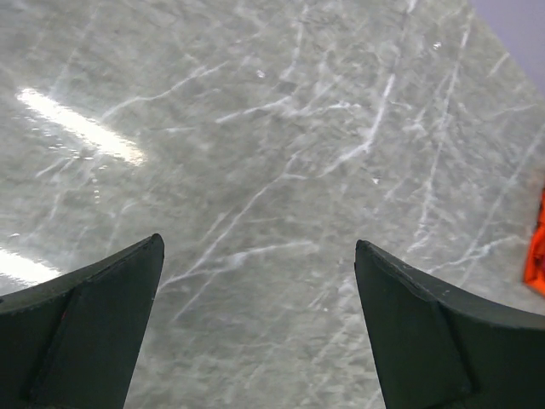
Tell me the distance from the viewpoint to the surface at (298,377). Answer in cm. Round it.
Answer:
The depth of the surface at (298,377) is 36 centimetres.
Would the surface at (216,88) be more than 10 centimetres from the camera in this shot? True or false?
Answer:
True
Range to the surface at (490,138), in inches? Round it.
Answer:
Measured from the camera, the surface at (490,138) is 19 inches away.
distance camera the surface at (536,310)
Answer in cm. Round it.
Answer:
The estimated depth of the surface at (536,310) from the camera is 55 centimetres.
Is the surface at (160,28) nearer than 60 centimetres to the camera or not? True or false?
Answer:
True
